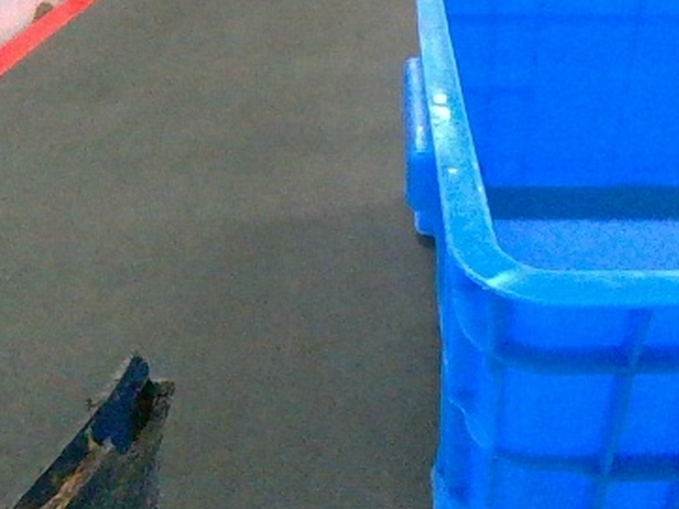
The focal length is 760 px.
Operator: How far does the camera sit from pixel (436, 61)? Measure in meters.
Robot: Estimated at 0.332 meters.
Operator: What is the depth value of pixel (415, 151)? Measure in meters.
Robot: It's about 0.302 meters away.
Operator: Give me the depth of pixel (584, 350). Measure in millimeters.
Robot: It's roughly 211 millimeters from the lens.
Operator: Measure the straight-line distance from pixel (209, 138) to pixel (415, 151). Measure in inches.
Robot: I'd say 15.4 inches.
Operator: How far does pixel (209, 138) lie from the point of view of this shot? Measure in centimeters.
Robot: Pixel (209, 138) sits about 66.3 centimeters away.
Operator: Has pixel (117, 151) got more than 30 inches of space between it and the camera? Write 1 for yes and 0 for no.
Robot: 0
